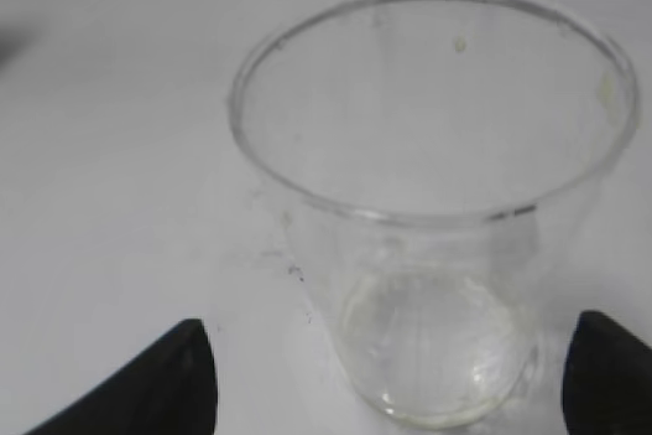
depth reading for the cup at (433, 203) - 0.211 m
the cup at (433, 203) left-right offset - 0.016 m to the right
